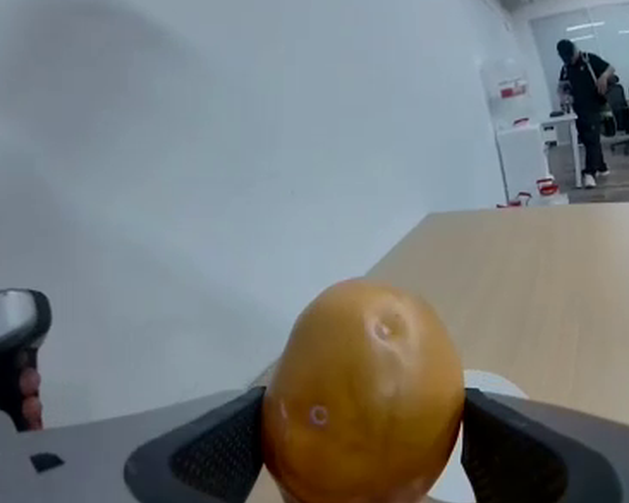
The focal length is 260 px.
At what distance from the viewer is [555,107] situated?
9.063 feet

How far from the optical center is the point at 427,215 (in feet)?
2.61

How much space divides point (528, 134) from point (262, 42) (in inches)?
62.14

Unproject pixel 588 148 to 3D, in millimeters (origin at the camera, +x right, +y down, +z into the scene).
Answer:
(2676, -1098, 1633)

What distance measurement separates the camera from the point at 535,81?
253.9cm

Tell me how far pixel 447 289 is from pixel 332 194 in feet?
1.03

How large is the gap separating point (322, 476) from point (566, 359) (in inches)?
12.47

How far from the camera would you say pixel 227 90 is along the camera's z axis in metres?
0.43

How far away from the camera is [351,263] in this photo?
60.2 centimetres

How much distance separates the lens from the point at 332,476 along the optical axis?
63 millimetres

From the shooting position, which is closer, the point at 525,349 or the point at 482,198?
the point at 525,349

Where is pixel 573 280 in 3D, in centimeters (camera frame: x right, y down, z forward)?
(39.4, 4.3, 27.9)

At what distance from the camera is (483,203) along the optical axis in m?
1.14

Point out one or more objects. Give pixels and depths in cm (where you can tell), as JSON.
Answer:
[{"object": "plate", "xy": [452, 483], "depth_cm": 16.1}, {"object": "potato", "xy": [365, 399]}]

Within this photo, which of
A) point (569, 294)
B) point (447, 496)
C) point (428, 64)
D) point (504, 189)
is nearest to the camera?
point (447, 496)

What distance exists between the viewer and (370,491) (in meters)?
0.06

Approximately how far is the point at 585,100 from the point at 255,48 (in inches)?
120.03
